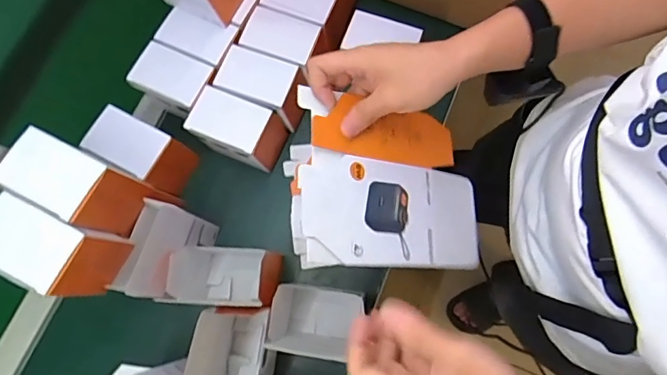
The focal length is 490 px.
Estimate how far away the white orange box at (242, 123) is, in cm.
66.7
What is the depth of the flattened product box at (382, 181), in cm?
47.7
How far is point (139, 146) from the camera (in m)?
0.627
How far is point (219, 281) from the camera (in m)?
0.571
